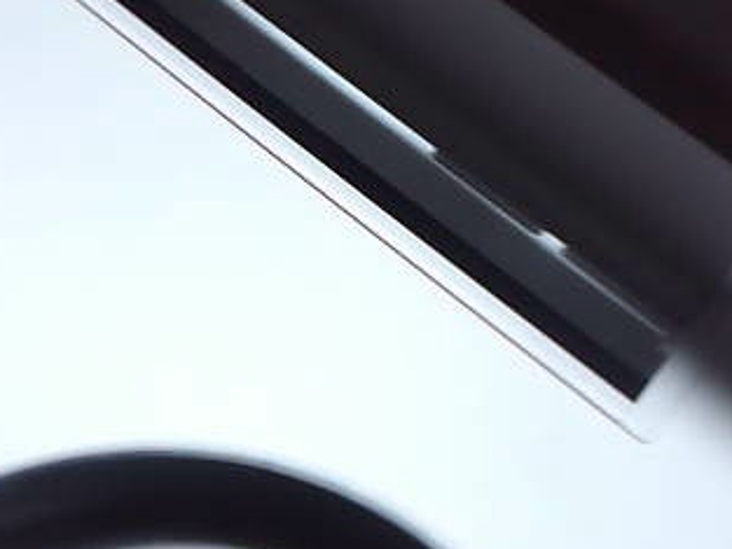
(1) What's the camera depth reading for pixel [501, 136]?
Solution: 49.8 cm
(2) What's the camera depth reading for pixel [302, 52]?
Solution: 49.8 cm
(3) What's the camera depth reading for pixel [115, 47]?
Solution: 46.0 cm
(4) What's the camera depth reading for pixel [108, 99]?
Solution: 43.8 cm
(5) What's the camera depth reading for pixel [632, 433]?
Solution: 41.0 cm
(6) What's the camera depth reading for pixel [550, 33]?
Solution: 47.4 cm
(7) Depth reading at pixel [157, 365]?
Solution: 36.0 cm
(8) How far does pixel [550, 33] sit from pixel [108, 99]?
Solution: 19.2 cm
